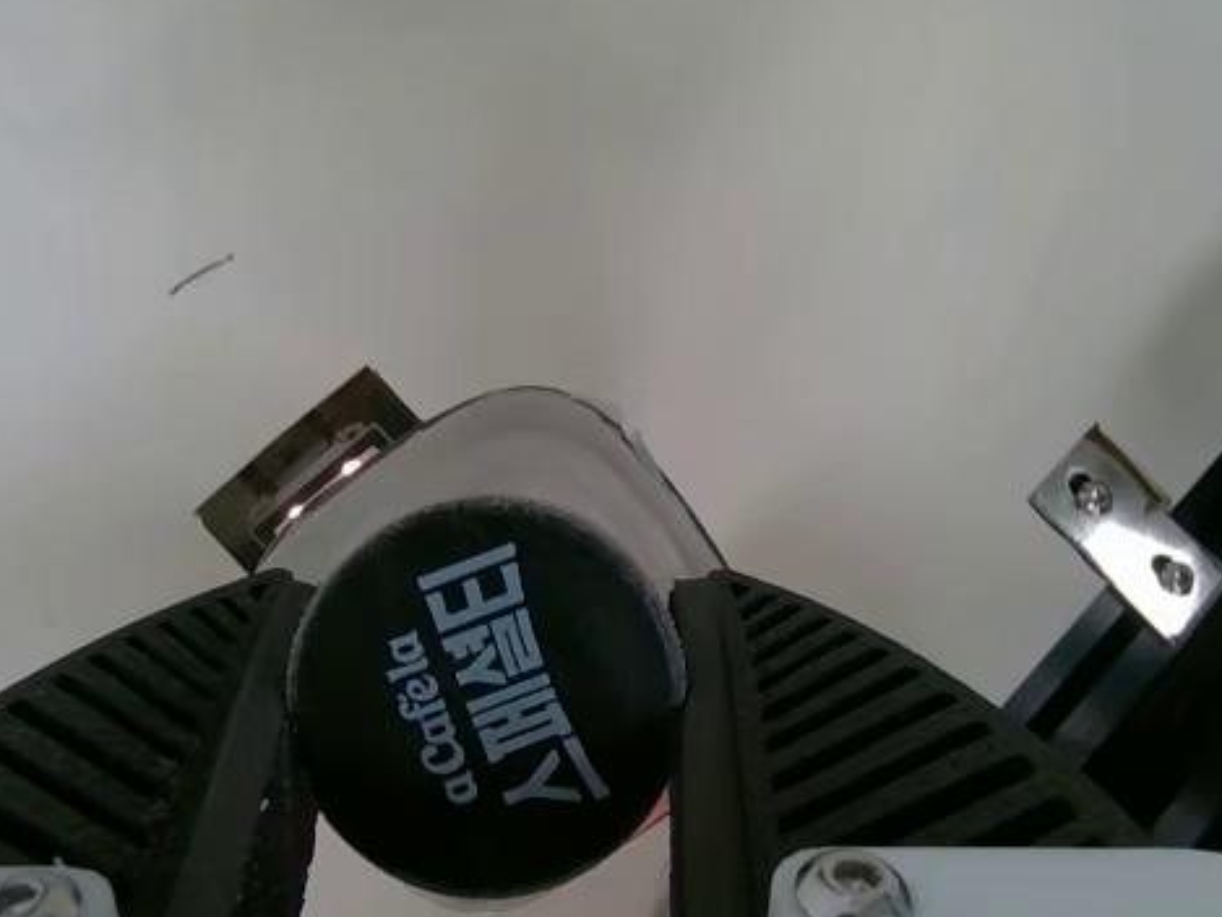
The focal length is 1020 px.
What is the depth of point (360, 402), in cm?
32.3
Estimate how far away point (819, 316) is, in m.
0.345
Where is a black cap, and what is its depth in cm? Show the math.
Pixel: (485, 660)
Endpoints: (456, 895), (512, 500)
Size in pixels = √((512 − 456)² + (895 − 500)²) = 399 px
Actual size ≈ 4.2 cm
Distance from the camera = focal length × actual size / size in pixels = 1020 × 4.2 / 399 = 10.7 cm
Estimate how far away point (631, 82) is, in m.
0.349
